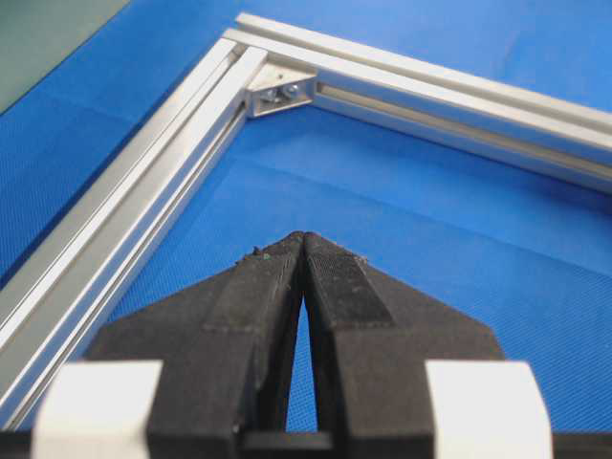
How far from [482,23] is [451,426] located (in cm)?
40.6

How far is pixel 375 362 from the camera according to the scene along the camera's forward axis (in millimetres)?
72

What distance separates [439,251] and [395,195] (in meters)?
0.039

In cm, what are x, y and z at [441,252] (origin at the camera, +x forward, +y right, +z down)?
(28.1, 6.7, 1.3)

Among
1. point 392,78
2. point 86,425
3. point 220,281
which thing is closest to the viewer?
point 86,425

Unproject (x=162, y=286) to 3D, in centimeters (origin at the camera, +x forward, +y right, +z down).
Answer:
(25.8, -5.6, 2.6)

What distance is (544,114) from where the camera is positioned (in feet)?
1.019

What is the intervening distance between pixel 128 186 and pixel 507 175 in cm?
19.2

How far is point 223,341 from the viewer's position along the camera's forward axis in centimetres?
7.6

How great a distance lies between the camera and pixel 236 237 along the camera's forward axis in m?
0.279

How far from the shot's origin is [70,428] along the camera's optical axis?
6.5 centimetres

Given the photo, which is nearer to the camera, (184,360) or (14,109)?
(184,360)

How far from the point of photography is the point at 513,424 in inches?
2.51

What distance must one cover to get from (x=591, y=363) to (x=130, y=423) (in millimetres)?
233

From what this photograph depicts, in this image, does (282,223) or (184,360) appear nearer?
(184,360)

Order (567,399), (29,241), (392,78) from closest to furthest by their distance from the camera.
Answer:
(567,399) → (29,241) → (392,78)

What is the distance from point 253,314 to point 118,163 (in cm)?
20.3

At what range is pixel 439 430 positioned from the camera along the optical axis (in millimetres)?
63

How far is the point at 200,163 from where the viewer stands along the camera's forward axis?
0.296 m

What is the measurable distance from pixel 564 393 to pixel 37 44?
32.8 centimetres

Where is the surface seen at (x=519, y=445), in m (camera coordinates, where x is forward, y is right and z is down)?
(0.062, 0.023, 0.023)

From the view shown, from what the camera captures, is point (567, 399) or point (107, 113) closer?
point (567, 399)

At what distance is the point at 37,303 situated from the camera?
21.9 centimetres
